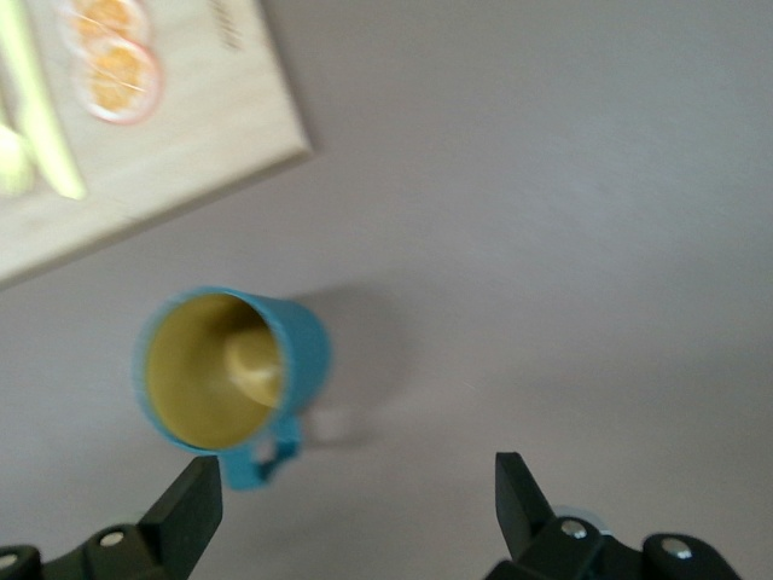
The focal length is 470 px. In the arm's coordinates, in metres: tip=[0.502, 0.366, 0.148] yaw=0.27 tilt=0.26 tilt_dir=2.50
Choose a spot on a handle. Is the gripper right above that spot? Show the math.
Handle: pixel (245, 474)
Spot straight below the gripper: (408, 402)
Gap right in the picture: about -0.079 m
Gap up in the picture: about -0.029 m
Picture right, in the arm's axes = (cos(yaw), sin(yaw)) = (cos(0.27), sin(0.27)) = (0.964, 0.267)
Picture up, in the arm's axes = (-sin(yaw), cos(yaw)) = (-0.267, 0.964)
Move = gap right * picture right + gap up * picture up = -0.079 * (0.964, 0.267) + (-0.029) * (-0.267, 0.964) = (-0.068, -0.049) m
Goal = tip + move = (0.502, 0.366) + (-0.068, -0.049) = (0.434, 0.317) m
Distance to move = sqrt((-0.068)^2 + (-0.049)^2) = 0.084 m
Lined up (within 0.02 m)? 0.084 >= 0.02, so no
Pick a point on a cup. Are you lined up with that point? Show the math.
Cup: pixel (232, 361)
Spot straight below the gripper: (408, 402)
Gap right in the picture: about -0.116 m
Gap up in the picture: about 0.028 m
Picture right, in the arm's axes = (cos(yaw), sin(yaw)) = (cos(0.27), sin(0.27)) = (0.964, 0.267)
Picture up, in the arm's axes = (-sin(yaw), cos(yaw)) = (-0.267, 0.964)
Move = gap right * picture right + gap up * picture up = -0.116 * (0.964, 0.267) + 0.028 * (-0.267, 0.964) = (-0.119, -0.004) m
Goal = tip + move = (0.502, 0.366) + (-0.119, -0.004) = (0.383, 0.362) m
Distance to move = sqrt((-0.119)^2 + (-0.004)^2) = 0.119 m
Lined up (within 0.02 m)? 0.119 >= 0.02, so no
